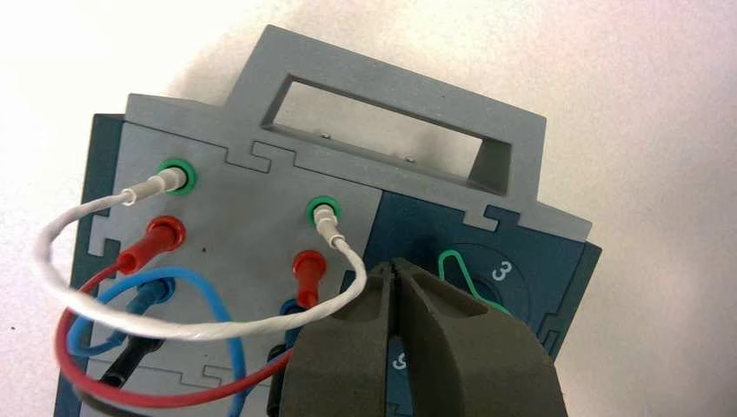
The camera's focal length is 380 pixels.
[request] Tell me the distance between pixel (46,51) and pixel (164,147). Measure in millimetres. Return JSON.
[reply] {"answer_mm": 130}
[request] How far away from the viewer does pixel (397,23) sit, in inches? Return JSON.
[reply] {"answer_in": 8.7}
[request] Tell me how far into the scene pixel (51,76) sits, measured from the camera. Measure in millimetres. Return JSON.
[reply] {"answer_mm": 202}
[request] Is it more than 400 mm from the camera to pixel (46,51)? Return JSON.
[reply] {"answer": false}
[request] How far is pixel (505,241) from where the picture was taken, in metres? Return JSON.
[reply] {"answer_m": 0.167}
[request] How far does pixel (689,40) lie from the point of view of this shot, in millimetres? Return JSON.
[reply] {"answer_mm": 247}
